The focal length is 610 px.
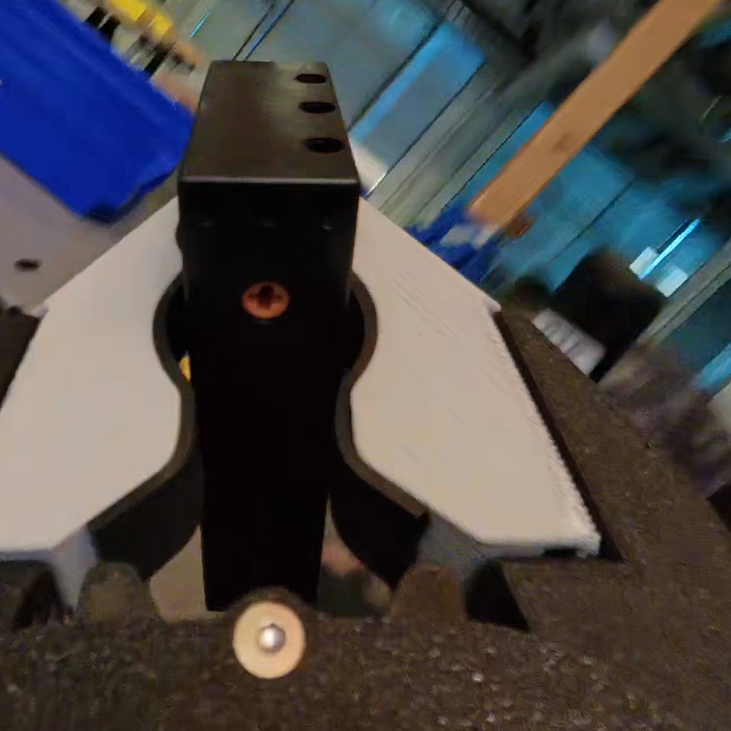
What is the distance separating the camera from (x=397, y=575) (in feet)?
0.263

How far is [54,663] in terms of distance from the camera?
53mm

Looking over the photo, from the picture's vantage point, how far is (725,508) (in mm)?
380

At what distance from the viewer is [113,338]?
8.5 cm

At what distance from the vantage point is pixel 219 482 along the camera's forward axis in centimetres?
10.9

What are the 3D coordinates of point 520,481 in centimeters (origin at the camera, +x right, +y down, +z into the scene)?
(1.6, 1.1, 7.7)

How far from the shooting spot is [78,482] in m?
0.068

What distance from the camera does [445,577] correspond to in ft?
0.221

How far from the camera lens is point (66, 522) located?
0.213 feet

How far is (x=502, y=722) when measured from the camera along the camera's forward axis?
0.056 meters
